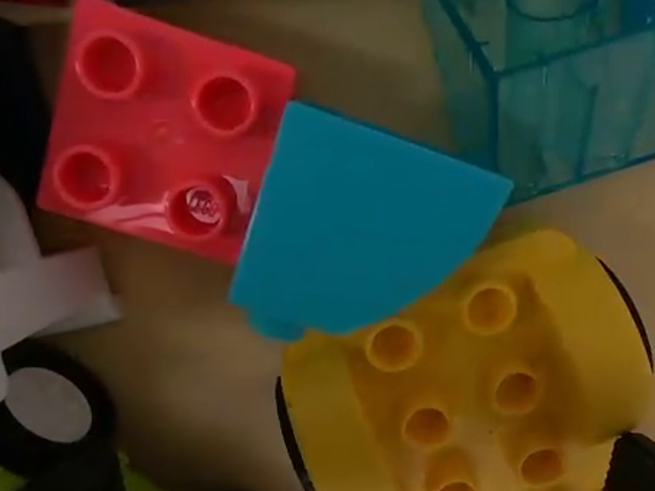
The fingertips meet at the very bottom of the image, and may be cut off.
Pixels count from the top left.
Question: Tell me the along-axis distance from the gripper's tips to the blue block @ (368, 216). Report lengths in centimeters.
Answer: approx. 0.8 cm

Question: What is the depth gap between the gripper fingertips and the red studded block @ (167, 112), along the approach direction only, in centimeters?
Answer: approx. 1.8 cm

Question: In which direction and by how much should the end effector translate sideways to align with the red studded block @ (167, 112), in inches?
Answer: 1.2 in to the left

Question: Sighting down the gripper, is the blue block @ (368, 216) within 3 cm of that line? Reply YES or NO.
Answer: NO

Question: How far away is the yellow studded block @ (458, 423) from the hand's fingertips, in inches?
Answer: approx. 0.8 in

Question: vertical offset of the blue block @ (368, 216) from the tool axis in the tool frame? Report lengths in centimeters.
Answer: 4.2 cm up

